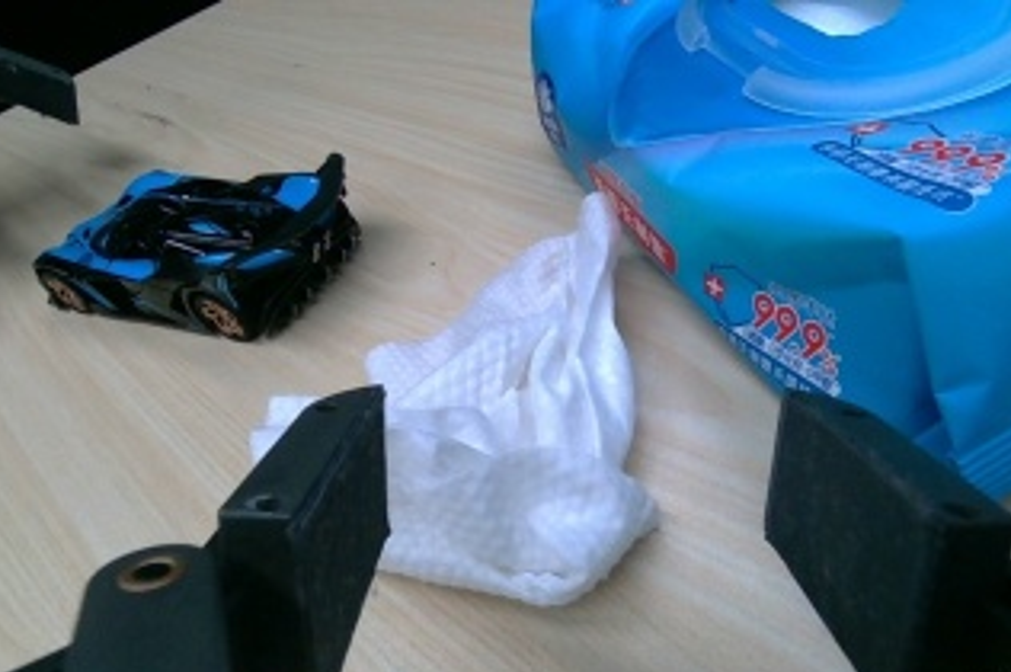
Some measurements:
Question: By the rule that equal-sized things look smaller with distance, which of two equal-sized objects at these positions would seem smallest, the blue wet-wipe pack or the car?
Answer: the car

Question: Where, right or left, would the car be in a left-right mirrored copy of the picture?
Answer: right

Question: In a depth map from this camera where larger values mean farther, would the blue wet-wipe pack have a larger value than the car?
Answer: no

Question: Seen from the reverse side of a transparent slide of this photo, which side of the blue wet-wipe pack is the car on: left or right?
Answer: right

Question: To reach the blue wet-wipe pack from the image centre, should the gripper move towards or away from the image's left edge?
Answer: away from

